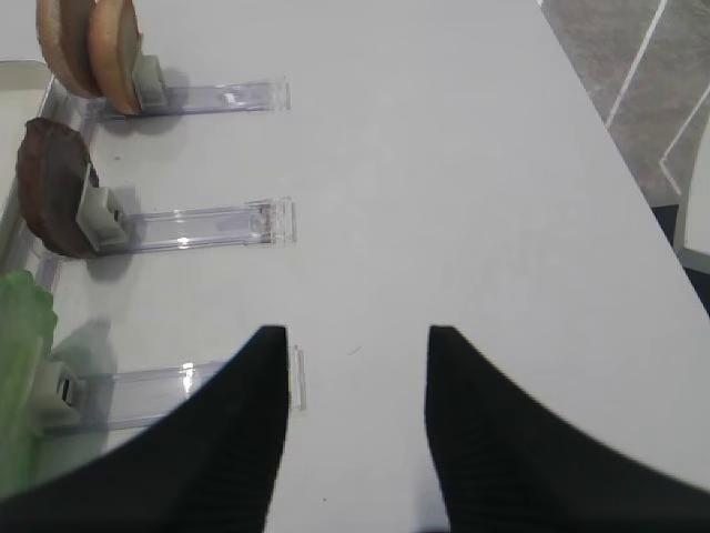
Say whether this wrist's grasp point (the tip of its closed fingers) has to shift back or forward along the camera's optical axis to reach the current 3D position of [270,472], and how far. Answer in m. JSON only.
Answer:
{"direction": "back", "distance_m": 0.019}

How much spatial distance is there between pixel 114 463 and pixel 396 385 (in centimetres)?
27.6

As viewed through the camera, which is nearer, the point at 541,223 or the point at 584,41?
the point at 541,223

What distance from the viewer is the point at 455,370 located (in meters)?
0.10

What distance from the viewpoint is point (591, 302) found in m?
0.37

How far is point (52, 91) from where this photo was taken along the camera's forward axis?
460mm

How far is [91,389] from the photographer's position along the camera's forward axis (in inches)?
12.91

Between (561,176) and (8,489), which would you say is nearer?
(8,489)

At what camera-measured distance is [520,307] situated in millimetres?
366

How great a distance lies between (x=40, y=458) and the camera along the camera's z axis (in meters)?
0.30

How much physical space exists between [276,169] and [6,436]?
0.845 feet

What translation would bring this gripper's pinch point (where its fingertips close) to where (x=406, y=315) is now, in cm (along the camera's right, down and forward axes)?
(3.3, 1.9, 23.8)

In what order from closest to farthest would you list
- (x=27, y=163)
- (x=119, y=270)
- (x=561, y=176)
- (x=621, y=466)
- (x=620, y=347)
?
(x=621, y=466) < (x=27, y=163) < (x=620, y=347) < (x=119, y=270) < (x=561, y=176)

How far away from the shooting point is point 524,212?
1.359 ft

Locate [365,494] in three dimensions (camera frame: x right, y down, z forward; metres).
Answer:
(0.004, 0.133, 0.295)

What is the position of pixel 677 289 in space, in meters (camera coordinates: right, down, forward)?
(0.219, 0.027, 0.375)

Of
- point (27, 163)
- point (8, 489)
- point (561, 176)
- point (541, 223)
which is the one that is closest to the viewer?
point (8, 489)

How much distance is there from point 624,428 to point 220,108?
396mm

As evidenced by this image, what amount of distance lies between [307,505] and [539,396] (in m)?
0.15

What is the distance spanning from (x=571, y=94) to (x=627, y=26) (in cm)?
173.7

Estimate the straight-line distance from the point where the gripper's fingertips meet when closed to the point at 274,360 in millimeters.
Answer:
25

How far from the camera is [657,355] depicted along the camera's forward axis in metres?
0.35

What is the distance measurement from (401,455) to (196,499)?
0.27 meters

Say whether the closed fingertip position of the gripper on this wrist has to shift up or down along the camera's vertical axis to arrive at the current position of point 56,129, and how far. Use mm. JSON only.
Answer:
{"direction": "up", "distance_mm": 100}

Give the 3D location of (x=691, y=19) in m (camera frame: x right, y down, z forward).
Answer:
(1.203, -0.829, 1.964)

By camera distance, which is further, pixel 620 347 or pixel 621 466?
pixel 620 347

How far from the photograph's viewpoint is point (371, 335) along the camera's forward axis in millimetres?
352
